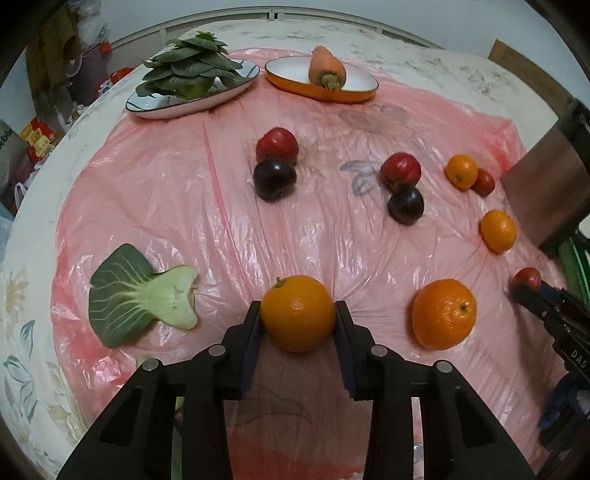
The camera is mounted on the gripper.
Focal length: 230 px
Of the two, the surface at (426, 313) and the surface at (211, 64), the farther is the surface at (211, 64).
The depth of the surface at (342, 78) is 21.3 cm.
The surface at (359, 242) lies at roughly 14.3 cm from the camera.
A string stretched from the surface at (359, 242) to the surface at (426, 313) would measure 6.2 cm.
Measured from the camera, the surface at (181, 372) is 6.4 cm away.
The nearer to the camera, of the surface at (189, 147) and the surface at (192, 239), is the surface at (192, 239).
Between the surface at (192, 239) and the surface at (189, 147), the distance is 9.5 cm.
